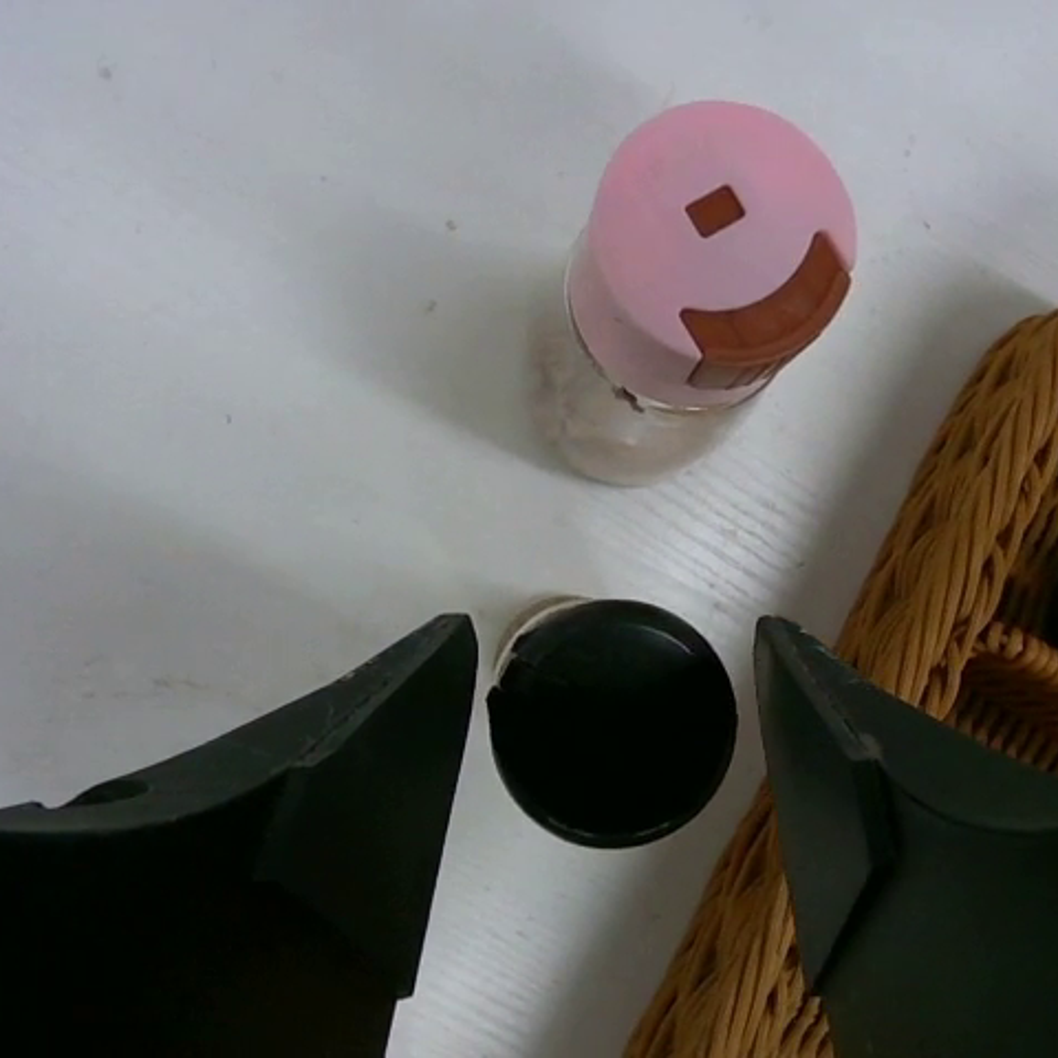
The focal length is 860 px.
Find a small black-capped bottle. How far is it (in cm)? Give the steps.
Position in the image: (613, 726)
Edge pixels: (612, 600), (612, 849)
Size in pixels = 849 - 600 = 249 px
Physical size ≈ 4.0 cm
Distance = focal length × physical size / size in pixels = 860 × 4.0 / 249 = 13.8 cm
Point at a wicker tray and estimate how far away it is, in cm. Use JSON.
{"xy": [986, 508], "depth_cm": 20.1}
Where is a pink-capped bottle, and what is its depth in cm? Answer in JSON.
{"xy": [710, 232], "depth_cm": 14.4}
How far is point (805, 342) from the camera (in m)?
0.147
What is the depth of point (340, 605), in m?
0.233
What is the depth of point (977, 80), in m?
0.275
